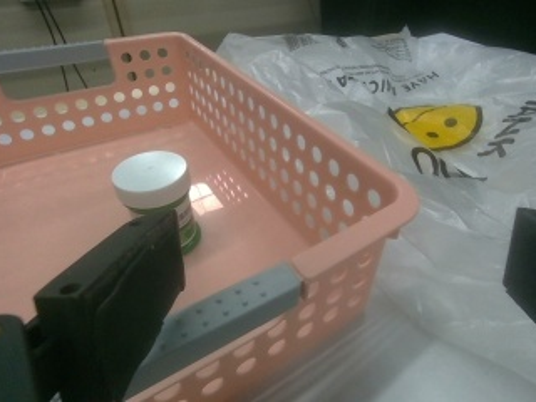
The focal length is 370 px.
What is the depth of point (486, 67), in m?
0.51
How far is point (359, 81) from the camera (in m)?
0.42
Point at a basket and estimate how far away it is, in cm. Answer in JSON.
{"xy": [302, 205], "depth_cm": 22.6}
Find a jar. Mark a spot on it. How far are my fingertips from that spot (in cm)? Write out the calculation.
Where the fingertips would meet: at (339, 225), depth ≈ 11.4 cm
Jar: at (151, 176), depth ≈ 19.7 cm
Forward = object depth - fingertip depth = 19.7 - 11.4 = 8.3 cm
Right of the fingertips ≈ -9.5 cm
Down from the fingertips ≈ -2.1 cm
Total distance = √(forward² + right² + down²) = √(8.3² + (-9.5)² + (-2.1)²) = 12.8 cm
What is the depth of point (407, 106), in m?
0.40
